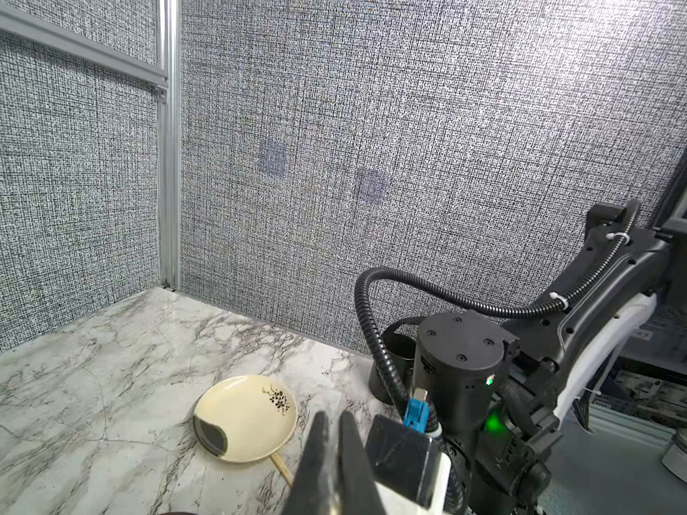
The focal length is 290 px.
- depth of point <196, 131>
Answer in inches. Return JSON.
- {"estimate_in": 26.1}
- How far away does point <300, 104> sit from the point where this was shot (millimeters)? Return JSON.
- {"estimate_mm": 603}
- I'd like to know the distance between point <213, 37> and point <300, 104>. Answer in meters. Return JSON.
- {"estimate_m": 0.236}
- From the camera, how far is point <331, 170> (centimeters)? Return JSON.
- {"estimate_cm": 62.2}
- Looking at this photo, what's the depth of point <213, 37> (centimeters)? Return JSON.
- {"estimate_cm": 60.6}
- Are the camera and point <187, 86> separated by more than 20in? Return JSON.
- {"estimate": true}
